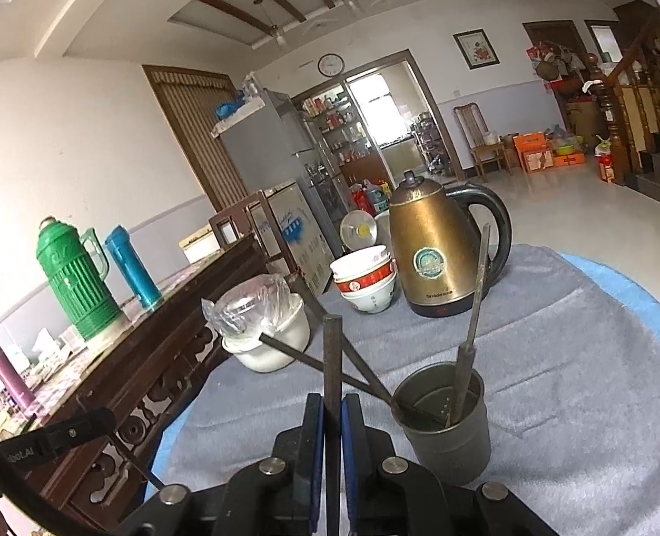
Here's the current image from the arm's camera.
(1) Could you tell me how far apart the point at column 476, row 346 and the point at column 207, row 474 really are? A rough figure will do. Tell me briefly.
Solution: The point at column 476, row 346 and the point at column 207, row 474 are 44 cm apart.
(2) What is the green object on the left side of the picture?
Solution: It is a green thermos flask with a handle.
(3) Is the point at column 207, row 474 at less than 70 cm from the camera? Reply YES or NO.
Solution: YES
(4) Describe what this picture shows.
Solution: A gripper holds a dark stick over a cloth-covered table with a cup, a kettle and bowls, in a home with a fridge and a wooden sideboard behind.
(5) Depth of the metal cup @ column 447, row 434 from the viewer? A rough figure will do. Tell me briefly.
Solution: In this image, the depth of the metal cup @ column 447, row 434 is roughly 21 cm.
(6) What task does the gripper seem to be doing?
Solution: It seems to be moving thin sticks into or out of a cup.
